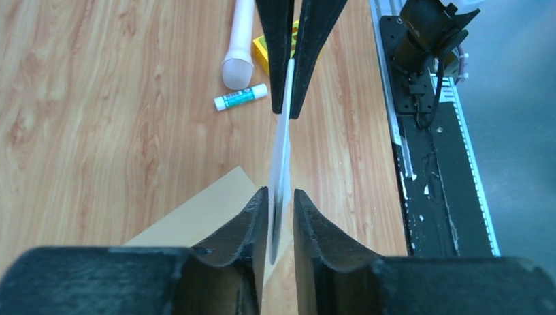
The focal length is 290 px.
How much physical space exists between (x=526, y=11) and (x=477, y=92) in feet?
0.796

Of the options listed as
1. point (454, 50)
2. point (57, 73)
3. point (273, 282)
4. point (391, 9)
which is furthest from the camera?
point (391, 9)

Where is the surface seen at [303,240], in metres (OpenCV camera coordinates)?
(0.008, 0.025, 0.088)

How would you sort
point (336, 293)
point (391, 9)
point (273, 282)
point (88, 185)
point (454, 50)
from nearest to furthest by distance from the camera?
point (336, 293) < point (273, 282) < point (88, 185) < point (454, 50) < point (391, 9)

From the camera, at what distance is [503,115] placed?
0.492 metres

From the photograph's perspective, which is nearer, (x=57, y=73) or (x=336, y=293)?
(x=336, y=293)

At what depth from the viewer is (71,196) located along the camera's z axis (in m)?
0.401

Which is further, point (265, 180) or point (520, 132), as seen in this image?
point (520, 132)

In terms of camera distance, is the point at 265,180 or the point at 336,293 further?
the point at 265,180

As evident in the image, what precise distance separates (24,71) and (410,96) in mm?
612

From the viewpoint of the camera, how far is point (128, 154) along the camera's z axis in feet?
1.397

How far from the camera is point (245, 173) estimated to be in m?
0.427

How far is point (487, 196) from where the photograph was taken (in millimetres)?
441

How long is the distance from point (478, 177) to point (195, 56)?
49.2cm

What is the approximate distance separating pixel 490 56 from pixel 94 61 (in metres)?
0.688

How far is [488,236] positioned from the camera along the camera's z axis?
42.0cm

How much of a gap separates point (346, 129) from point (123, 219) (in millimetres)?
346

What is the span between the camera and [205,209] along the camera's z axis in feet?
1.334

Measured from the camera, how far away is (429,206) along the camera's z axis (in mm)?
430

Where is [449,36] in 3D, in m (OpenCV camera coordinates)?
(0.232, -0.163, 0.391)

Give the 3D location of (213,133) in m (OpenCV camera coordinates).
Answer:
(-0.097, -0.035, 0.445)

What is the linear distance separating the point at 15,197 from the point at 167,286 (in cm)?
49.8

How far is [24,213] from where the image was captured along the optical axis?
0.389 meters
